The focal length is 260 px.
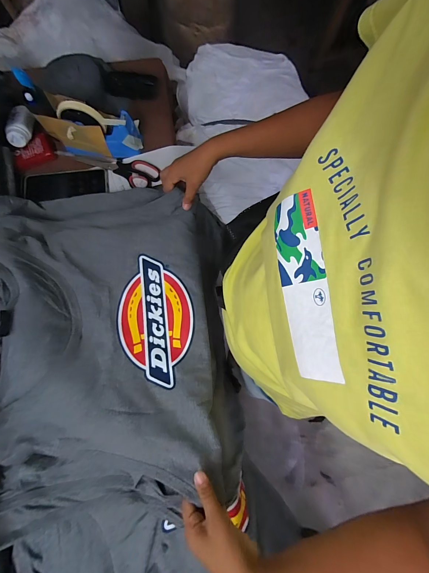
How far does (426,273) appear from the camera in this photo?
0.143 m

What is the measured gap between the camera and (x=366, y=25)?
8.94 inches

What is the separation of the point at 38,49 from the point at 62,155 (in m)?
0.338

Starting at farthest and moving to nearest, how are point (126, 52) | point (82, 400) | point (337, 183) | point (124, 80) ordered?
point (126, 52), point (124, 80), point (82, 400), point (337, 183)

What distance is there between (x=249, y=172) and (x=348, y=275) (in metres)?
0.565

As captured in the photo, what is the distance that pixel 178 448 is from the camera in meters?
0.397

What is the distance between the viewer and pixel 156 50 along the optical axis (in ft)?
2.265

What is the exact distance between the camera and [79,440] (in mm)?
402

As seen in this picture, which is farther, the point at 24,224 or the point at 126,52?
the point at 126,52

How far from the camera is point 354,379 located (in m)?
0.181

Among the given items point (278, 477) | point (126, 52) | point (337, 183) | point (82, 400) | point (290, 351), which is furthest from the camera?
point (278, 477)

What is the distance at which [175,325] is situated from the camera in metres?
0.480

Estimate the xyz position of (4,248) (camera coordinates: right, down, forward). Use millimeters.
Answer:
(-359, -68, 428)

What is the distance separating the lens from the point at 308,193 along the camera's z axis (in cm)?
21.8

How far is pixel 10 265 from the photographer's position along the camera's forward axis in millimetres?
432

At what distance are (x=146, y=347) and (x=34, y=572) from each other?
35.2 centimetres

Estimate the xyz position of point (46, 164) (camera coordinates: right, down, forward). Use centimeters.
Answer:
(-35.6, -25.9, 52.1)

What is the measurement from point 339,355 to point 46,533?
0.508m

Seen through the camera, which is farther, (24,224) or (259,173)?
(259,173)

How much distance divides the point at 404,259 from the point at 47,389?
0.466 meters

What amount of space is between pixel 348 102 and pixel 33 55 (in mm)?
822

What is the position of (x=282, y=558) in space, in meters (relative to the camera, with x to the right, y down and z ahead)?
(0.078, 0.314, 0.326)

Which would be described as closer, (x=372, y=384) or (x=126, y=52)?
(x=372, y=384)
